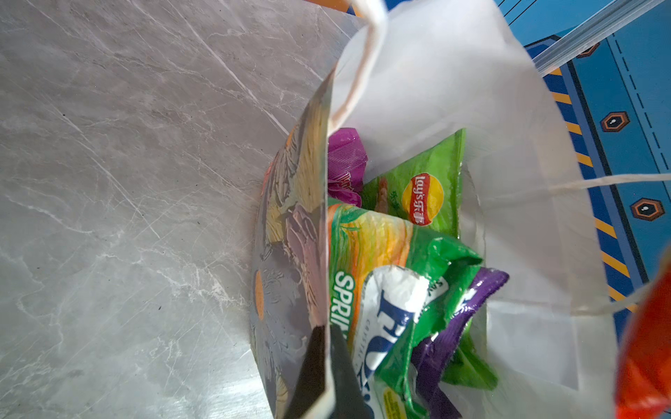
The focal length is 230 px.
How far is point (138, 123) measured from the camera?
12.08 inches

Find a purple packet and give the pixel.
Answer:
(453, 326)

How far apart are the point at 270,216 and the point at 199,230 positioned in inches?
7.31

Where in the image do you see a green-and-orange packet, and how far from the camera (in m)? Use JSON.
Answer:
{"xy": [381, 261], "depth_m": 0.110}

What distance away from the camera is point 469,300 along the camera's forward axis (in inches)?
5.59

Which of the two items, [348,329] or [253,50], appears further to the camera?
[253,50]

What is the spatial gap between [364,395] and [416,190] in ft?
0.459

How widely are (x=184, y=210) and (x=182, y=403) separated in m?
0.206

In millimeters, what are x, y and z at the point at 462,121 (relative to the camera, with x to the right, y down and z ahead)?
(100, -58, 175)

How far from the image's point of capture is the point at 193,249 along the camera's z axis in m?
0.297

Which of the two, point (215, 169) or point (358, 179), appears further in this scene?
point (215, 169)

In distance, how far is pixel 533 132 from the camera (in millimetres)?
143

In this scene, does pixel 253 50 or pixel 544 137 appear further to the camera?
pixel 253 50

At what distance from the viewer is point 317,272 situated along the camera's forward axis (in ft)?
0.325

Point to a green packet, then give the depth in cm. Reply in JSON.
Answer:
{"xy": [418, 192], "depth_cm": 19.5}

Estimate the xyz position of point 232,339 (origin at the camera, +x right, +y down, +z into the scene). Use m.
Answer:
(-0.118, 0.155, 0.290)

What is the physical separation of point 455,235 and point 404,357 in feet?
0.315

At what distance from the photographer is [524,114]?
0.143m

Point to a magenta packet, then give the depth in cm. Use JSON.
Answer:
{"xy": [345, 155], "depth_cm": 23.9}

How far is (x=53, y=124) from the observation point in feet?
0.907

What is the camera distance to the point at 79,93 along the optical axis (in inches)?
11.48
